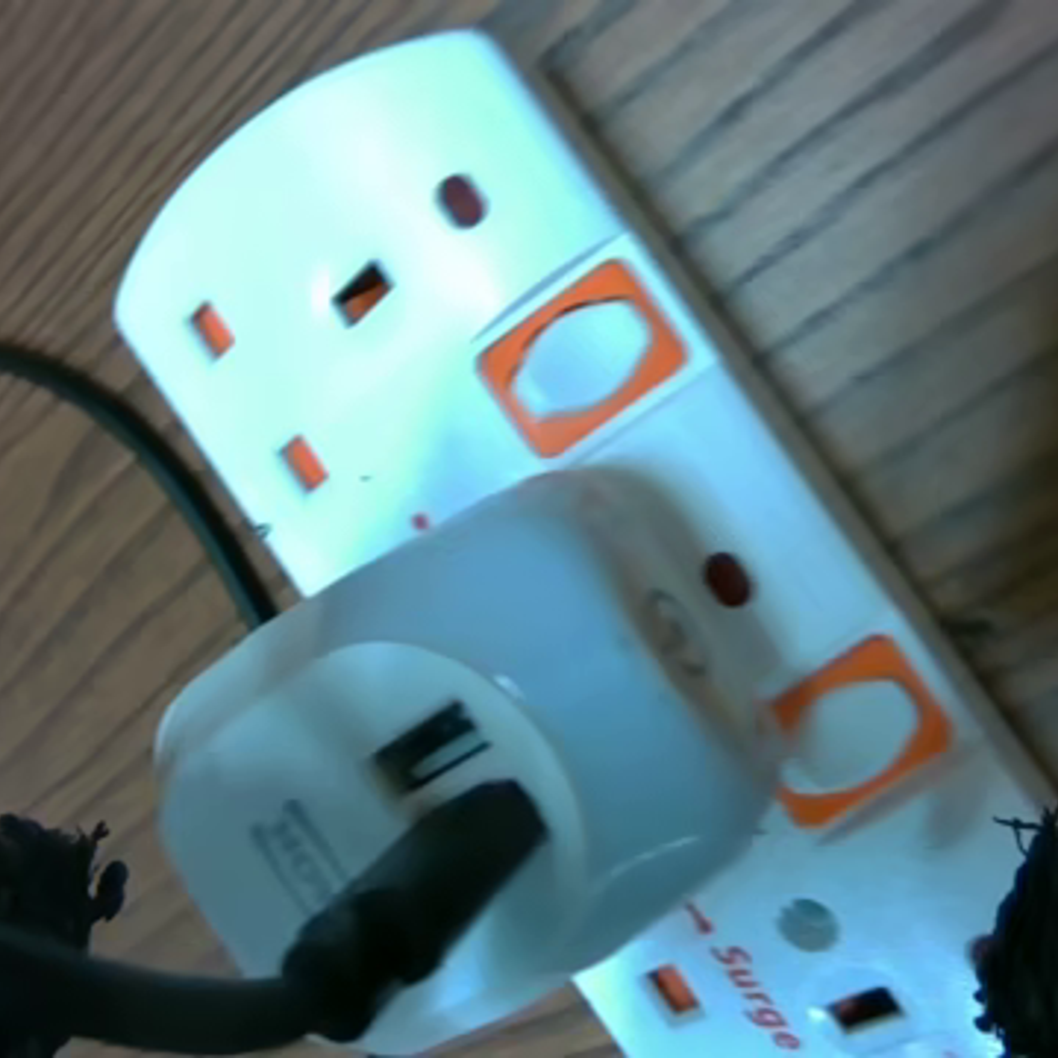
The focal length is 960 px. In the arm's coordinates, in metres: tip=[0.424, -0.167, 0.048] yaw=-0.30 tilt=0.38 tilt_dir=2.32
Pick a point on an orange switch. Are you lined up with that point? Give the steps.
Orange switch: at (580, 371)
Spot straight below the gripper: (553, 875)
Error right in the picture ≈ -0.007 m, after correcting for the viewing angle (in raw pixels, the point is right of the landing spot)
Error up in the picture ≈ 0.047 m
Picture right, in the arm's axes = (cos(yaw), sin(yaw)) = (cos(-0.30), sin(-0.30)) = (0.955, -0.296)
Picture up, in the arm's axes = (-sin(yaw), cos(yaw)) = (0.296, 0.955)
Move = error right · picture right + error up · picture up = -0.007 · (0.955, -0.296) + 0.047 · (0.296, 0.955) = (0.007, 0.047) m
Goal = tip + move = (0.424, -0.167) + (0.007, 0.047) = (0.431, -0.120) m
Length of the move = √(0.007² + 0.047²) = 0.048 m
Lined up (within 0.02 m)? 0.048 ≥ 0.02, so no
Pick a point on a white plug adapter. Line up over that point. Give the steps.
White plug adapter: at (509, 721)
Spot straight below the gripper: (553, 875)
Error right in the picture ≈ -0.002 m
Error up in the picture ≈ 0.019 m
Picture right, in the arm's axes = (cos(yaw), sin(yaw)) = (cos(-0.30), sin(-0.30)) = (0.955, -0.296)
Picture up, in the arm's axes = (-sin(yaw), cos(yaw)) = (0.296, 0.955)
Move = error right · picture right + error up · picture up = -0.002 · (0.955, -0.296) + 0.019 · (0.296, 0.955) = (0.004, 0.019) m
Goal = tip + move = (0.424, -0.167) + (0.004, 0.019) = (0.428, -0.148) m
Length of the move = √(0.004² + 0.019²) = 0.019 m
Lined up before moving (within 0.02 m)? 0.019 < 0.02, so yes
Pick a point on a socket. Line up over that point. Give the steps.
Socket: at (357, 204)
Spot straight below the gripper: (553, 875)
Error right in the picture ≈ -0.036 m
Error up in the picture ≈ 0.068 m
Picture right, in the arm's axes = (cos(yaw), sin(yaw)) = (cos(-0.30), sin(-0.30)) = (0.955, -0.296)
Picture up, in the arm's axes = (-sin(yaw), cos(yaw)) = (0.296, 0.955)
Move = error right · picture right + error up · picture up = -0.036 · (0.955, -0.296) + 0.068 · (0.296, 0.955) = (-0.014, 0.076) m
Goal = tip + move = (0.424, -0.167) + (-0.014, 0.076) = (0.410, -0.091) m
Length of the move = √((-0.014)² + 0.076²) = 0.077 m
Lined up before moving (within 0.02 m)? 0.077 ≥ 0.02, so no
